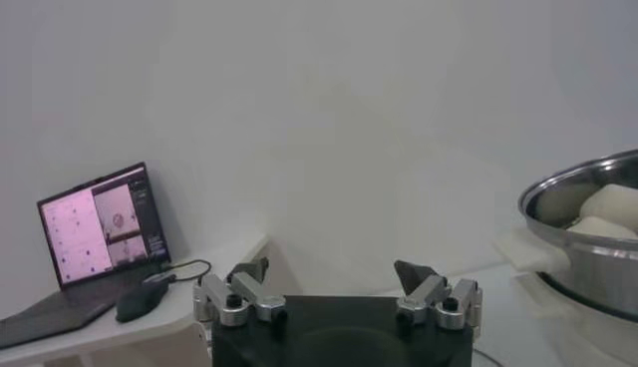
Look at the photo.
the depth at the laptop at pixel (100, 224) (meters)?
Roughly 0.839 m.
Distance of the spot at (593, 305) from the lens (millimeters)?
Looks like 300 mm.
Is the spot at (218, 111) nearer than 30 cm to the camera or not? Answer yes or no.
no
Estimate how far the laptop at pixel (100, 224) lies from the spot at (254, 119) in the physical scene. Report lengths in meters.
It comes to 0.500 m.
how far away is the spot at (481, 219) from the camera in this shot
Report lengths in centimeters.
That's 68.0 cm.
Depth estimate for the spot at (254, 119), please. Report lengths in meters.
That's 0.736 m.
